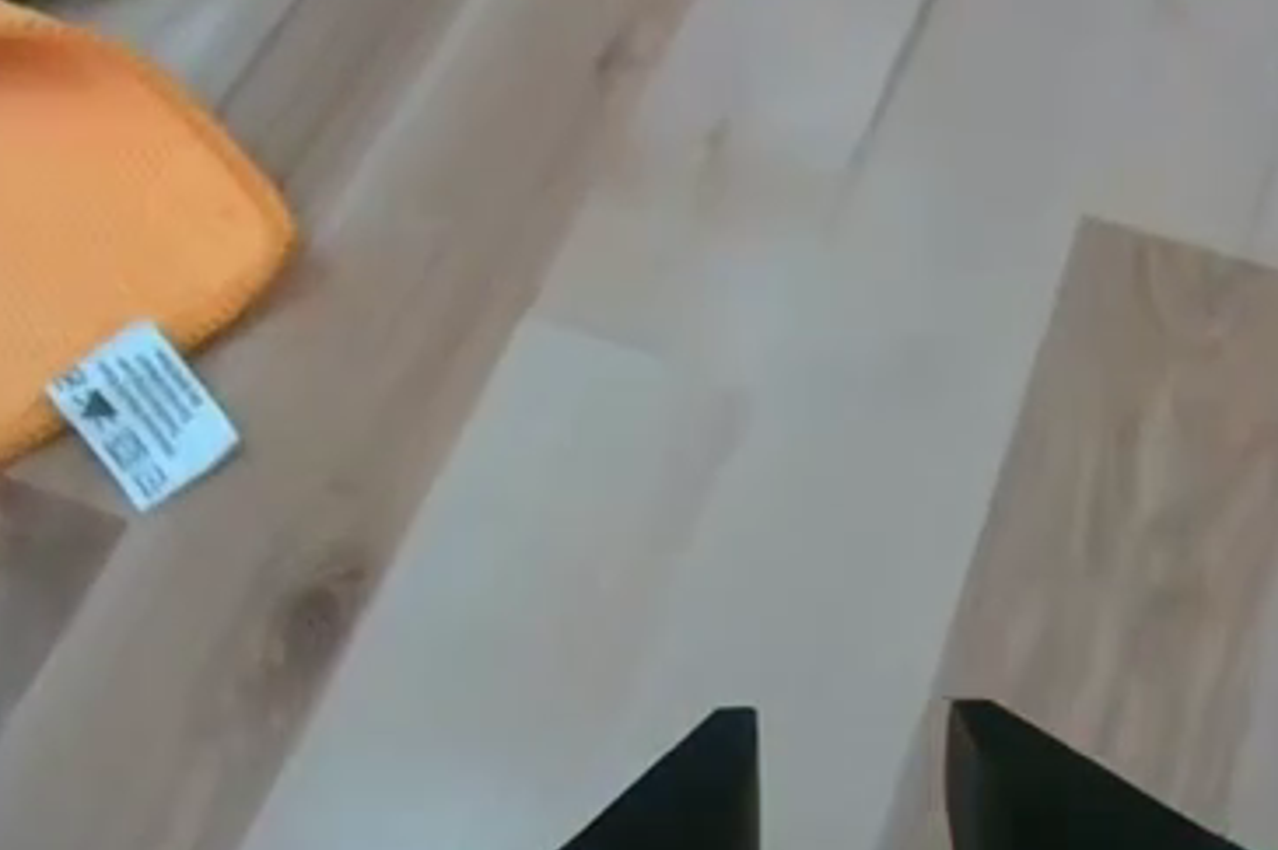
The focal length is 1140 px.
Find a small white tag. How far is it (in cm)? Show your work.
Location: (141, 414)
Edge pixels: (95, 456), (195, 379)
Apparent span = √((195 − 95)² + (456 − 379)²) = 126 px
Physical span ≈ 2.0 cm
Depth = focal length × physical span / apparent span = 1140 × 2.0 / 126 = 18.1 cm
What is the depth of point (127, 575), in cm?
18.1
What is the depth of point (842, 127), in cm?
21.7
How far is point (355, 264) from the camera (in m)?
0.20
